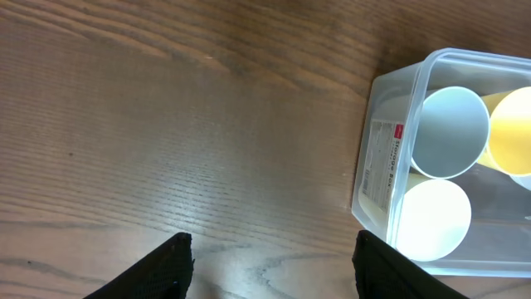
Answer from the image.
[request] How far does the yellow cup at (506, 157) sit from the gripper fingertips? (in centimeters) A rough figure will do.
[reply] 26
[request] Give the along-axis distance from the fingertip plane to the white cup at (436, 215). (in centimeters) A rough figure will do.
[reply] 11
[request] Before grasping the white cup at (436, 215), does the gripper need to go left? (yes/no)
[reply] no
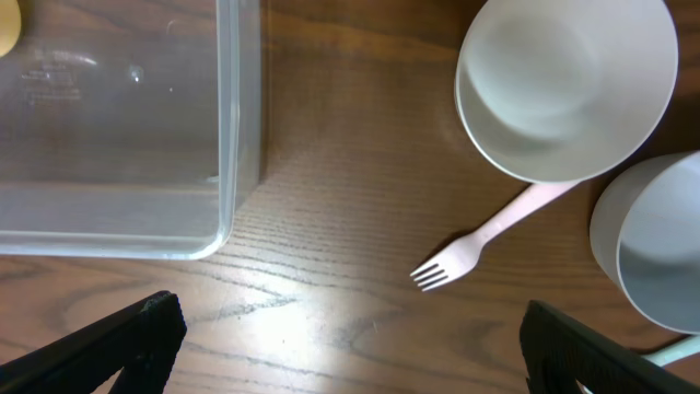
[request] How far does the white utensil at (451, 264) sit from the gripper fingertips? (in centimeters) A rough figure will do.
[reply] 18
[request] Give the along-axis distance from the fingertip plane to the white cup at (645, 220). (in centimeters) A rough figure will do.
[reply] 16
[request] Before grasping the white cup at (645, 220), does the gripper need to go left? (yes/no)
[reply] no
